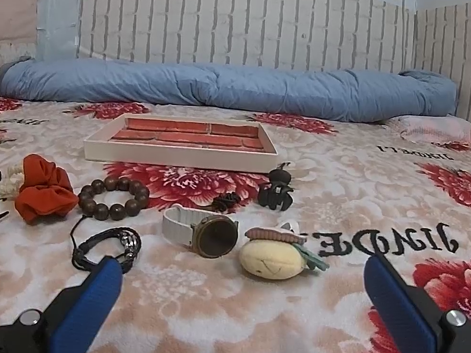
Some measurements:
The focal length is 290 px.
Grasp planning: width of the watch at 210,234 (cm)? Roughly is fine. Close to 8 cm.
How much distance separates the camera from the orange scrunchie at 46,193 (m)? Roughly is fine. Roughly 0.26 m from the viewpoint.
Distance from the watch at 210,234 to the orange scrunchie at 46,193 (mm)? roughly 182 mm
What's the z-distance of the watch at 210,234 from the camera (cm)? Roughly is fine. 27 cm.
